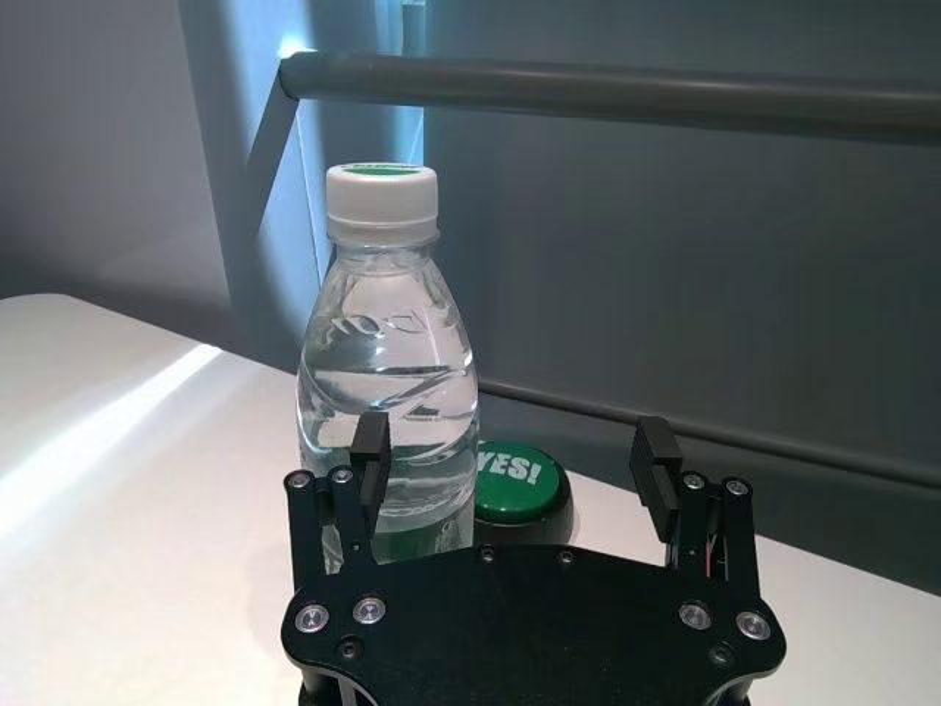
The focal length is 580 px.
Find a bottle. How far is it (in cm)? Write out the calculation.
Location: (387, 349)
Edges: (300, 362), (472, 362)
Size in the image = 472 - 300 = 172 px
True size ≈ 5.0 cm
Depth = focal length × true size / size in the image = 580 × 5.0 / 172 = 16.9 cm
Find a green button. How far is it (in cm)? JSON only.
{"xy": [518, 478], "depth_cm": 33.0}
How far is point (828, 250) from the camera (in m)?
0.708
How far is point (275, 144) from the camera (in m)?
0.597
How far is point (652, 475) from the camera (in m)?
0.158
